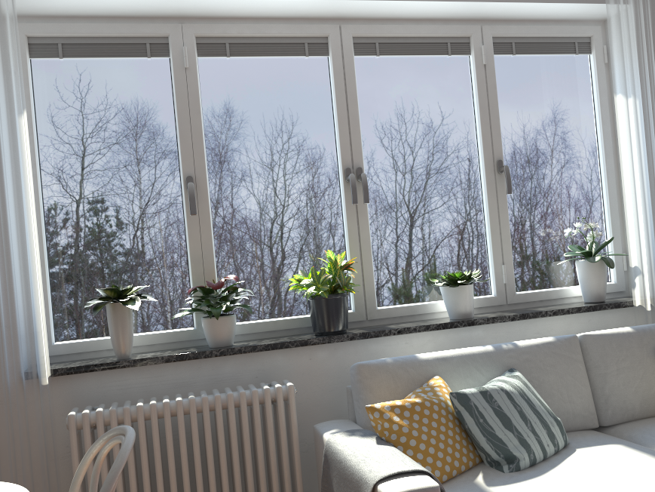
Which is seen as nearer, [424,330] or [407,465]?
[407,465]

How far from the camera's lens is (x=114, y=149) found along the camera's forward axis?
120 inches

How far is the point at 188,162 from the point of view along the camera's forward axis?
3084 mm

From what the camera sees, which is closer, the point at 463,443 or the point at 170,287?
the point at 463,443

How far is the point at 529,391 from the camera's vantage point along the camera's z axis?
259cm

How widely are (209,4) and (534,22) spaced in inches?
67.6

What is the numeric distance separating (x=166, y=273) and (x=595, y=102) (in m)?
2.45

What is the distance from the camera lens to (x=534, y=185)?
3.55 m

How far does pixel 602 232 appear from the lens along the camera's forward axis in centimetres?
363

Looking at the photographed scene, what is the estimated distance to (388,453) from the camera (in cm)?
215

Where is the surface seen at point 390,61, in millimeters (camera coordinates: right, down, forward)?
(316, -928, 3390)

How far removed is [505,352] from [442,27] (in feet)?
5.54

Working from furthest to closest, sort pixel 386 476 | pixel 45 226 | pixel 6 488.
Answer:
pixel 45 226, pixel 386 476, pixel 6 488

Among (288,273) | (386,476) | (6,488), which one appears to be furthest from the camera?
(288,273)

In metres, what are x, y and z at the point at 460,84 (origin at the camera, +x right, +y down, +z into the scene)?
(0.69, -0.84, 3.48)

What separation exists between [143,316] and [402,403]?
130 cm

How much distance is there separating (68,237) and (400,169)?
1.60m

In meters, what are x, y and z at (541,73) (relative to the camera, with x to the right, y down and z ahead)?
(1.15, -0.92, 3.59)

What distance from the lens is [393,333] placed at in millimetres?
3013

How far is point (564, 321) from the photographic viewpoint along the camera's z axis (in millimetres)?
3261

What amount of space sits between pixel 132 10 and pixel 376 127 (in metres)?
1.25

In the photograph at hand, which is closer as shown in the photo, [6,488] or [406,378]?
[6,488]

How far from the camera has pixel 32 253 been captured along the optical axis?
262 centimetres
